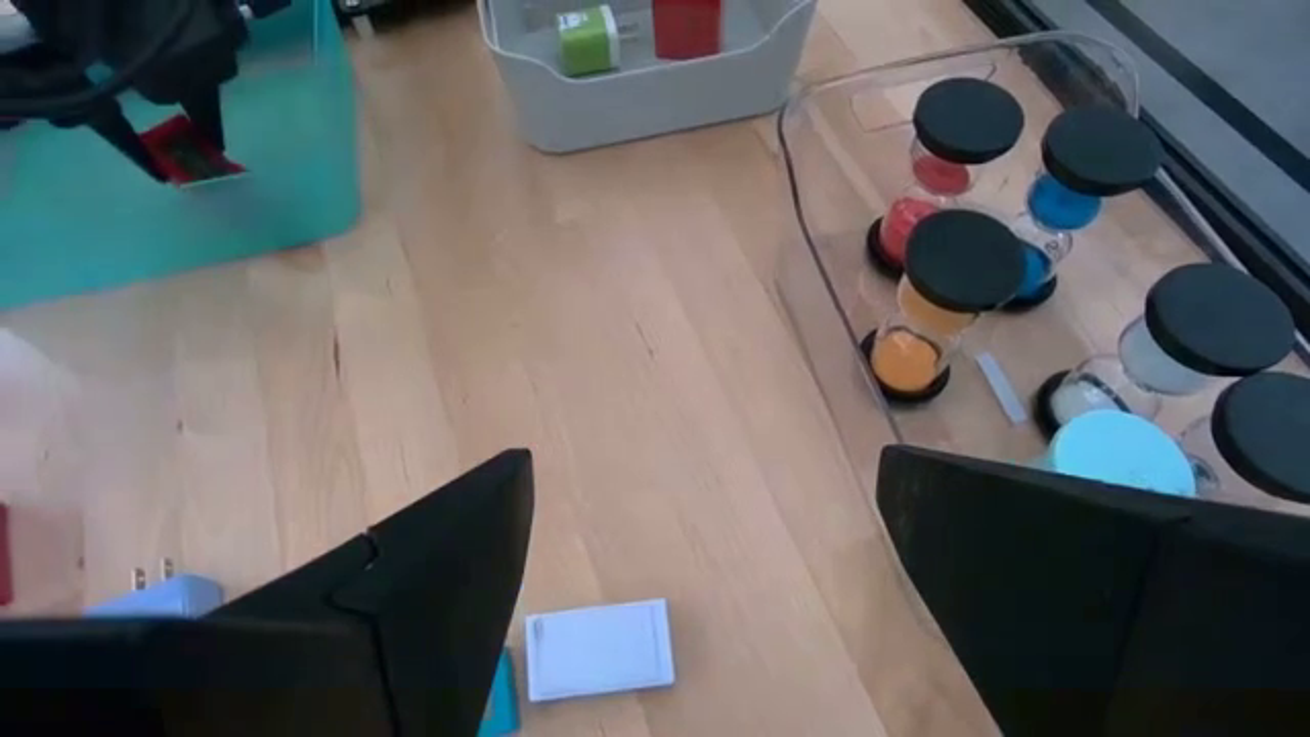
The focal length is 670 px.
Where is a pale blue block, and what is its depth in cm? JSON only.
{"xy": [598, 649], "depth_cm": 28.3}
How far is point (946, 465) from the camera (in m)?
0.088
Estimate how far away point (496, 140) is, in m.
0.441
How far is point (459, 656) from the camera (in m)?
0.076
